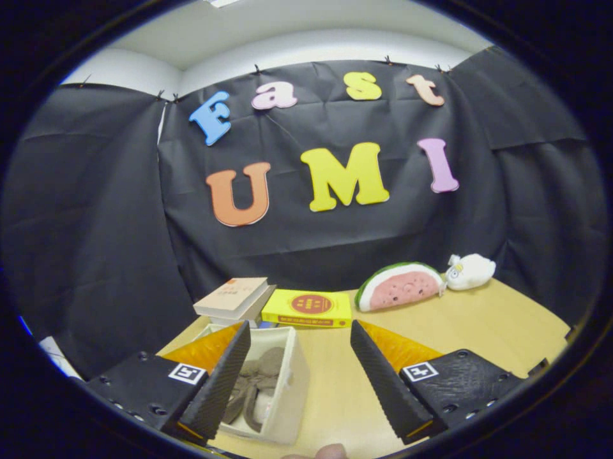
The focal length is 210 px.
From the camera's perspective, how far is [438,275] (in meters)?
0.569

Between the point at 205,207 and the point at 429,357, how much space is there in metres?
1.054

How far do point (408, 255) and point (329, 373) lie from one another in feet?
2.322

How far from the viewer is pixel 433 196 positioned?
0.813 m

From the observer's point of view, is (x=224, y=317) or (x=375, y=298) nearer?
(x=224, y=317)

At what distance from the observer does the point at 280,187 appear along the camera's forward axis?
894mm

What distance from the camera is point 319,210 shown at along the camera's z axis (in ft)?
2.922

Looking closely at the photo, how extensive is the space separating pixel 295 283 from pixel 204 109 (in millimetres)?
1190

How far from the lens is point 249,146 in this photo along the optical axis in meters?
0.883

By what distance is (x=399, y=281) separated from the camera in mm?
574

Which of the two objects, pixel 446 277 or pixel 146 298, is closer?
pixel 446 277

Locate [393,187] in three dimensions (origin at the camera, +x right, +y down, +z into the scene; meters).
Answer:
(0.385, -0.218, 0.844)

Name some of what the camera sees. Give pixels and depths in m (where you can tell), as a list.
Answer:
- watermelon-slice cushion (400, 287): 0.569 m
- storage box (287, 395)
- person (331, 451)
- small white plush toy (469, 271): 0.523 m
- yellow book (308, 308): 0.582 m
- table (485, 325)

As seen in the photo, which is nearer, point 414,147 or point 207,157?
point 414,147

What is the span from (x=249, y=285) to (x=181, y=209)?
622 mm

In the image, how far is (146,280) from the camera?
764mm

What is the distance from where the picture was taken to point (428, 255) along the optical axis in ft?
2.815

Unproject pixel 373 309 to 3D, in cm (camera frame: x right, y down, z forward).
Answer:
(21.3, 29.2, 58.4)
